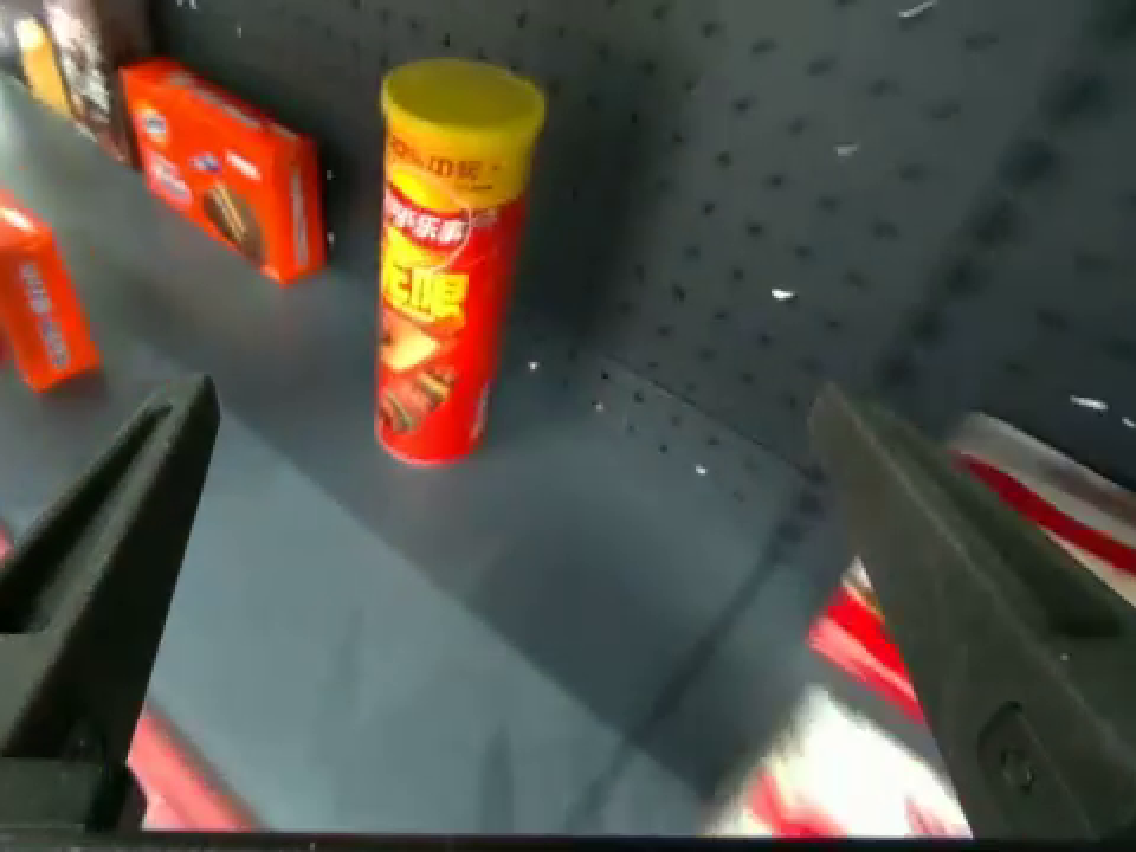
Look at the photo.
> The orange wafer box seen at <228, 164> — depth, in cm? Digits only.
51
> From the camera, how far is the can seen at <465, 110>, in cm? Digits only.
31
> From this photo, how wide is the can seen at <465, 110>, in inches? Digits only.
2
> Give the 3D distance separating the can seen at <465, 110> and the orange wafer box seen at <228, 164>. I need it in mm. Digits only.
255
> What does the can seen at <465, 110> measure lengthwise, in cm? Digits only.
20
